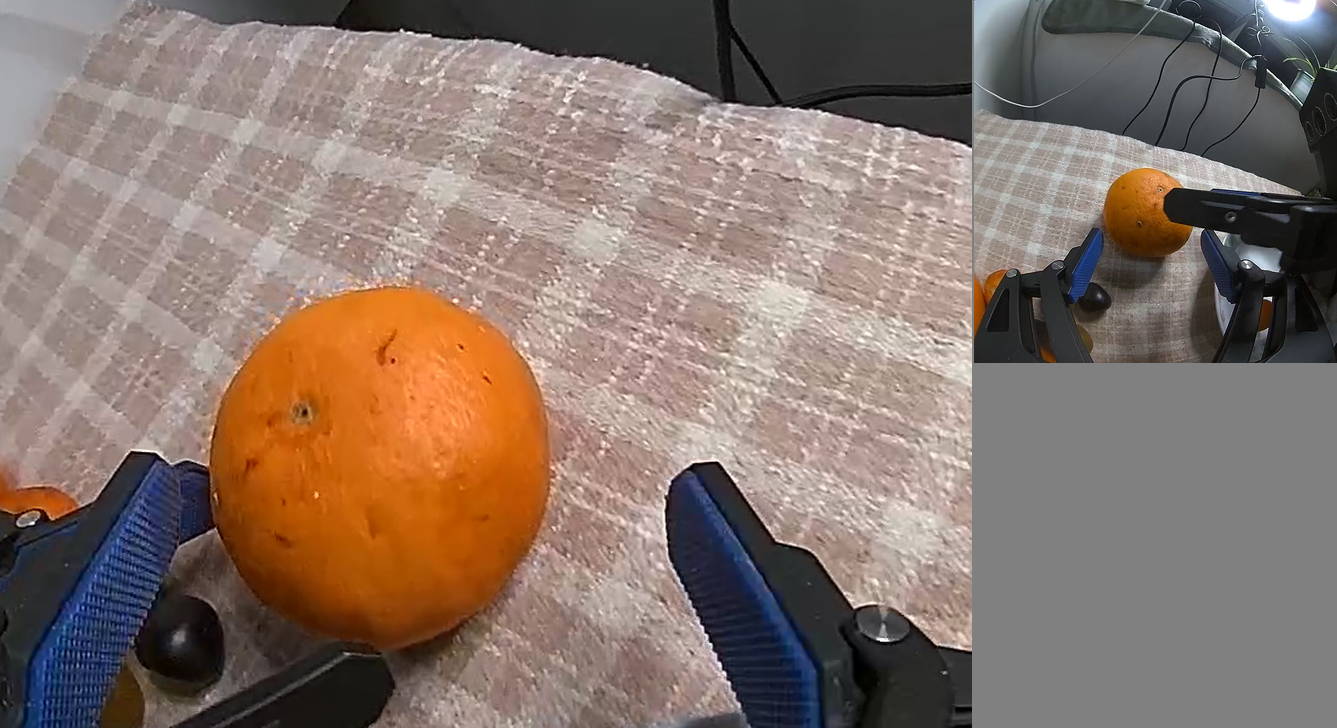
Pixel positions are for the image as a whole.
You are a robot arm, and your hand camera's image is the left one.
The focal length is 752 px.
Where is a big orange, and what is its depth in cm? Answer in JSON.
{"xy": [379, 465], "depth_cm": 12.2}
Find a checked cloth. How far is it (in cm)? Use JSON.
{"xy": [899, 379], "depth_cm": 13.3}
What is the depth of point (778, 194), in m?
0.165
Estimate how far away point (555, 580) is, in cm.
15.0
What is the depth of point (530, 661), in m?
0.143
